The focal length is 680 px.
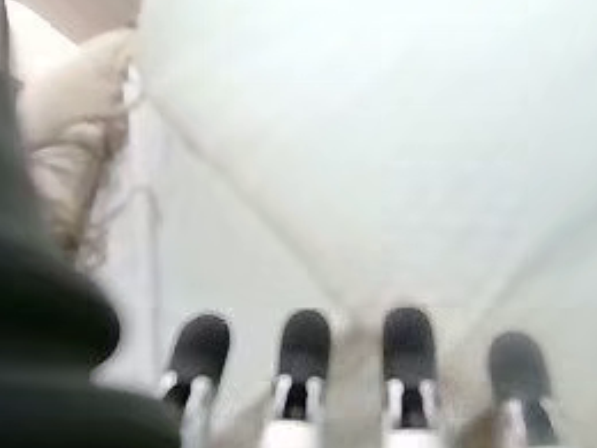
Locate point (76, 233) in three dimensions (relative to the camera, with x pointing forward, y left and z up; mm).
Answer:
(1244, 398, -19)

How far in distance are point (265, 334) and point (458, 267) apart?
0.826 ft

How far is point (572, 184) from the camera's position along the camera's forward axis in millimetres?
443

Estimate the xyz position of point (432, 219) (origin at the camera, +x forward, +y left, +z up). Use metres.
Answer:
(0.499, -0.097, 0.003)

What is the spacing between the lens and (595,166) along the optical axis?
437mm

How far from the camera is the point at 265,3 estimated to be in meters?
0.82

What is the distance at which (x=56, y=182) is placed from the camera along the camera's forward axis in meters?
1.30

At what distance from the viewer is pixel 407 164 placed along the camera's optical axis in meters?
0.53

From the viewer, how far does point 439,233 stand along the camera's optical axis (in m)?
0.49

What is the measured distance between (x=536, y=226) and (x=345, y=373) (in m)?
0.24

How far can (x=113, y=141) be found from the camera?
1.48m

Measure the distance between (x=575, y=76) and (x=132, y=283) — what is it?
0.69 meters

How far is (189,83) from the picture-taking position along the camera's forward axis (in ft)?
2.88

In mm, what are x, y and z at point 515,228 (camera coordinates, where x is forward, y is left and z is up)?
(459, -145, -4)

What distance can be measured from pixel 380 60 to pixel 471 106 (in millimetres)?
119

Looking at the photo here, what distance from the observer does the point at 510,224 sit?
46.1 centimetres

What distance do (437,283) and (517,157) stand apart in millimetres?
103
